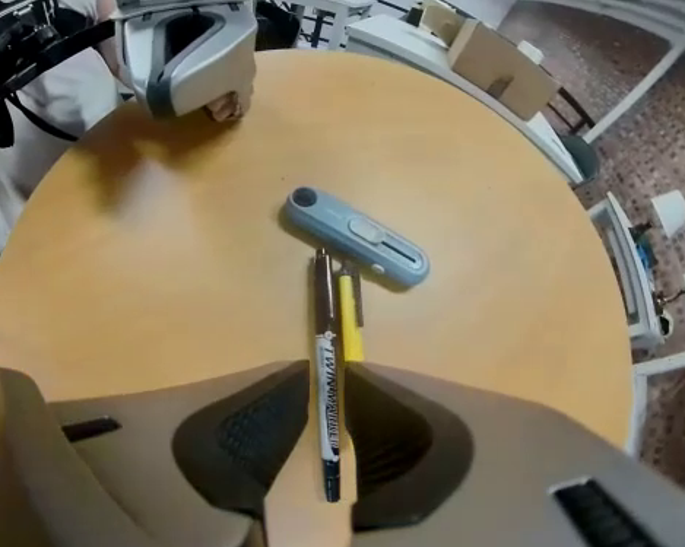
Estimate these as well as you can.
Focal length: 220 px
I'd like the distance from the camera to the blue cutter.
13.9cm
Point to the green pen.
can't see any green pen
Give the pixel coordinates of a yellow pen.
(x=351, y=323)
